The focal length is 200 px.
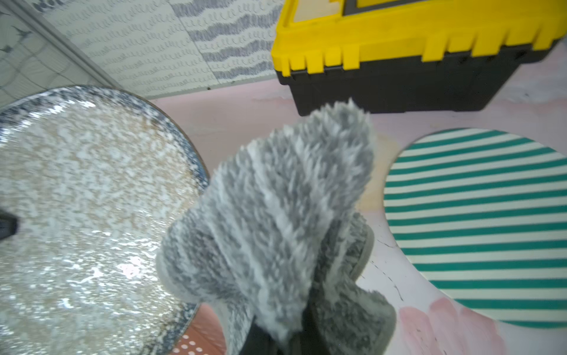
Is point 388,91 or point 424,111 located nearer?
point 388,91

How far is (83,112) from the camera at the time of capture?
180 mm

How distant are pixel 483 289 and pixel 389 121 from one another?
0.27 m

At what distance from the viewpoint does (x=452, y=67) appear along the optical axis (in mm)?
266

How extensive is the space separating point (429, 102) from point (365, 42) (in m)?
0.17

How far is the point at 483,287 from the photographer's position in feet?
0.81

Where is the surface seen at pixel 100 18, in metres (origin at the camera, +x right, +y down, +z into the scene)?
(-0.461, -0.369, 0.505)

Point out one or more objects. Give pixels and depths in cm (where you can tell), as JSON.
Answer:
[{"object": "round green-striped mat", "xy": [479, 221], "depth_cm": 27.7}, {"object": "fluffy grey striped cloth", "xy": [276, 208]}]

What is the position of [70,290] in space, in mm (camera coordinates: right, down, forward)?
(-191, 98, 180)

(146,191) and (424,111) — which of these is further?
(424,111)

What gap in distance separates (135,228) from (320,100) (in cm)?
34.7

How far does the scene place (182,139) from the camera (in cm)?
18.9

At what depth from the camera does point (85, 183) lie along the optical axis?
18.4 cm

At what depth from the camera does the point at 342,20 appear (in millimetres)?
269

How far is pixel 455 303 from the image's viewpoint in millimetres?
249

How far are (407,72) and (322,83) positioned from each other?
0.415ft

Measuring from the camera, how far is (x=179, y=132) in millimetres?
189

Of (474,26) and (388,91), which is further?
(388,91)
